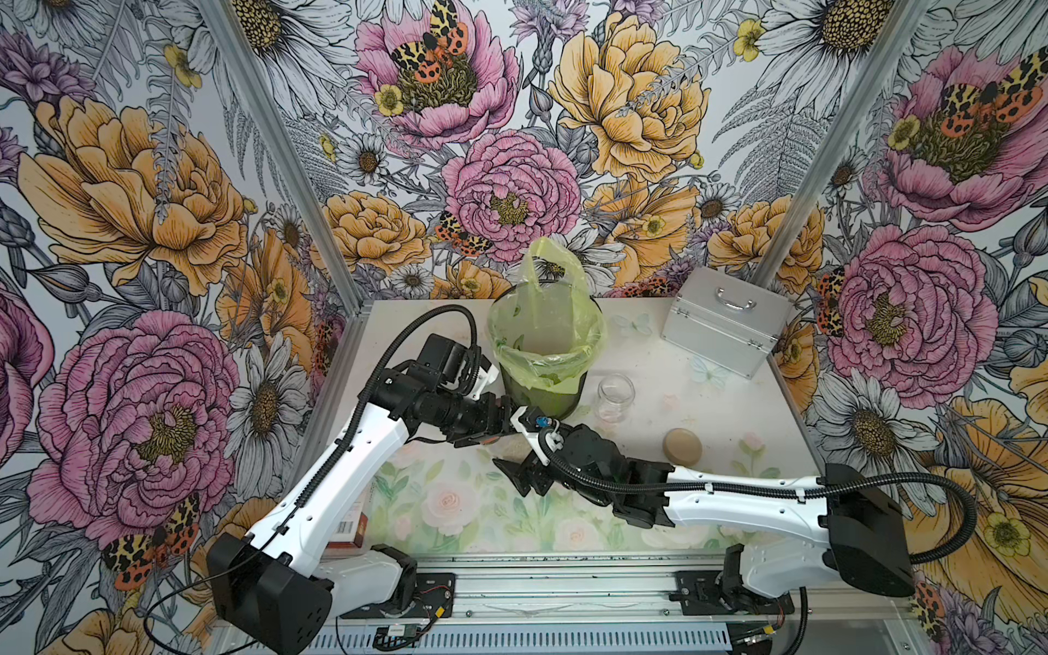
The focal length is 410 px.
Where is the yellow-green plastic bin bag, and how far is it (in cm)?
(547, 329), 98.7 cm
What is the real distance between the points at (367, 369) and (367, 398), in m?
0.640
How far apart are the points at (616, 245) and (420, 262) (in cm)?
54.9
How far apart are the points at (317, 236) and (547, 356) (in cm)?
71.1
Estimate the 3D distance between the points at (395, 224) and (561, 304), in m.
0.500
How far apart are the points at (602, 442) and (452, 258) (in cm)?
77.5
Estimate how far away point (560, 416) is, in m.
0.974
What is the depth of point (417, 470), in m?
0.910
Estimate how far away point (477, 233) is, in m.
1.096
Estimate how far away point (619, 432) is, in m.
0.972
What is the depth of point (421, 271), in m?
1.196
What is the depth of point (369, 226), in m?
1.081
